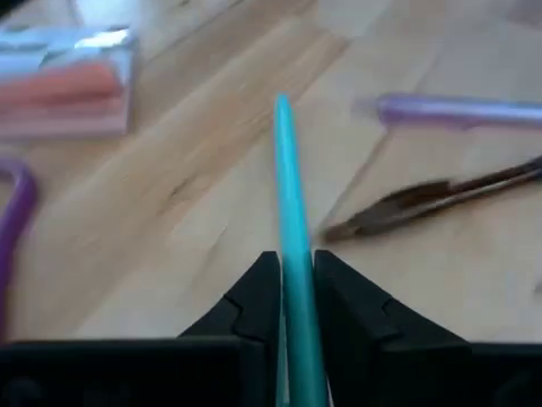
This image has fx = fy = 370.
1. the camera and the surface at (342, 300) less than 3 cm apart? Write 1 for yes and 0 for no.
0
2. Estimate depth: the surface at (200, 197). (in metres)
around 0.144 m
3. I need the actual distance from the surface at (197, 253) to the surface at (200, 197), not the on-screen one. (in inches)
around 1.0 in
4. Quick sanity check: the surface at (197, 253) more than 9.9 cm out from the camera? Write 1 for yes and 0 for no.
1
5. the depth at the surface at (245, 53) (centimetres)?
around 20.1 cm
